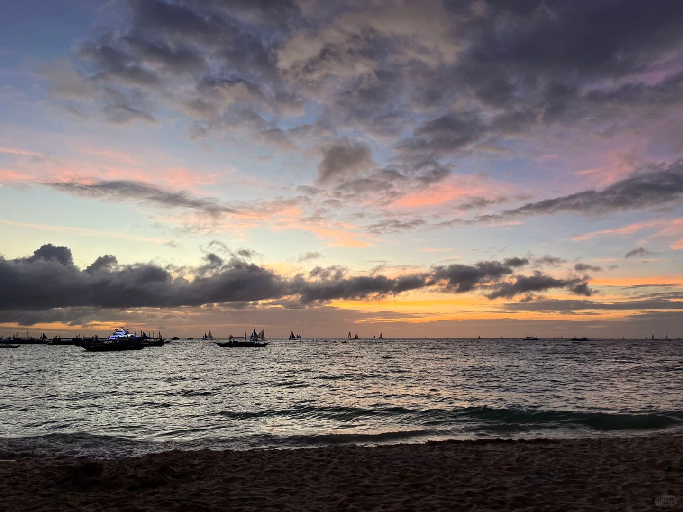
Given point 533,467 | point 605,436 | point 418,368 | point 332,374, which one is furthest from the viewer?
point 418,368

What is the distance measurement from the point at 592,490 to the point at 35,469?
59.3 feet

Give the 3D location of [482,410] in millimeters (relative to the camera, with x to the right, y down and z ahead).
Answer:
(9904, 10888, 28047)

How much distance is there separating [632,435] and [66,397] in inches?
1766

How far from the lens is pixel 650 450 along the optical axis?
15.7 m

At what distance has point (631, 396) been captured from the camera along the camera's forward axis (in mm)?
34844

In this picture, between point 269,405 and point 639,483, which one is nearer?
point 639,483

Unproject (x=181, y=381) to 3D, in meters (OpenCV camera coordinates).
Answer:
(-21.01, 16.55, 52.44)

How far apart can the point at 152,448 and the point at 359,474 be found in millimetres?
12057

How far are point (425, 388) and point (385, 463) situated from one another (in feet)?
92.2

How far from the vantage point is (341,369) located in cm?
7244

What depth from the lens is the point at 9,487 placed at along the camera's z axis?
11.9 metres

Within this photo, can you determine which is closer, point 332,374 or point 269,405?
point 269,405

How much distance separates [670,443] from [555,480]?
8.99 m

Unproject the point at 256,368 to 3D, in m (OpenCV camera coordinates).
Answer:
(-16.55, 21.86, 77.75)

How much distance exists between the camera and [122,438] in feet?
70.9

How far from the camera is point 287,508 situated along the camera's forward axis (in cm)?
1008

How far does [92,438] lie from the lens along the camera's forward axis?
21.7 metres

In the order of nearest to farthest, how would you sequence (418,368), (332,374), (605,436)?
(605,436) < (332,374) < (418,368)

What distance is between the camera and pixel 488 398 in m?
33.8

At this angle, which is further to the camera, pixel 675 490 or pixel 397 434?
pixel 397 434

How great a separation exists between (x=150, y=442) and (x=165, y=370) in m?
57.2

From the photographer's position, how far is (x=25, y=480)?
41.4ft
